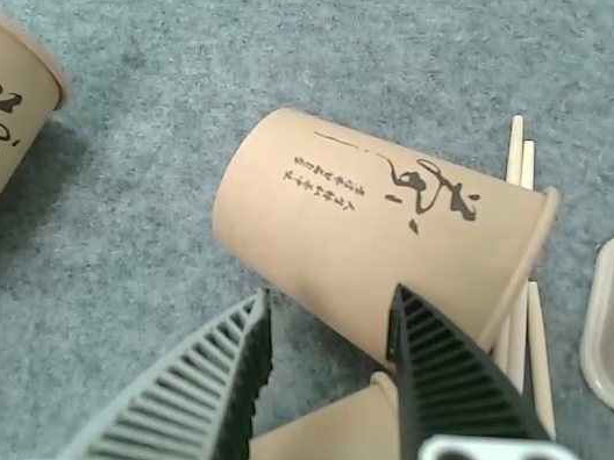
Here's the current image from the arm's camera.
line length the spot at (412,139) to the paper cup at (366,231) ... 4.0 inches
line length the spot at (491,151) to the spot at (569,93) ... 2.0 inches
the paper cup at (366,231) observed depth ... 5.5 inches
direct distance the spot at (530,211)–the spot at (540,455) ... 2.9 inches
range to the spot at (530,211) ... 5.1 inches
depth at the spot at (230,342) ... 4.3 inches
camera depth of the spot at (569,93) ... 9.3 inches
